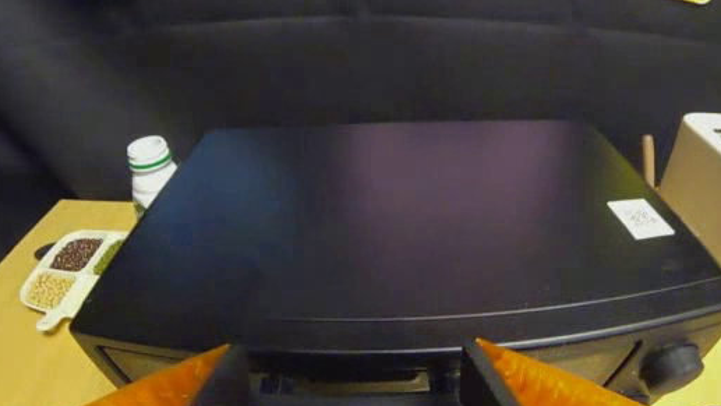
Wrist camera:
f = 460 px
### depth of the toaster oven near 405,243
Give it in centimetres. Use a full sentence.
The distance from the camera to the toaster oven near 405,243 is 23.0 cm.

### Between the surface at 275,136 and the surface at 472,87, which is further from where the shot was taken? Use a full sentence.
Of the surface at 472,87 and the surface at 275,136, the one sitting further away is the surface at 472,87.

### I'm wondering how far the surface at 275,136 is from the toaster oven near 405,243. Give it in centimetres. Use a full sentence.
The estimated distance from the surface at 275,136 to the toaster oven near 405,243 is 16.0 cm.

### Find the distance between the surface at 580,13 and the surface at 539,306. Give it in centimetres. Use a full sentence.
distance from the surface at 580,13 to the surface at 539,306 is roughly 60.3 cm

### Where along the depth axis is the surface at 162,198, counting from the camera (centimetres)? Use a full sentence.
Measured from the camera, the surface at 162,198 is 27.1 cm away.

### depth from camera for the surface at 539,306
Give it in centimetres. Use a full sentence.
The picture puts the surface at 539,306 at a depth of 18.8 cm.

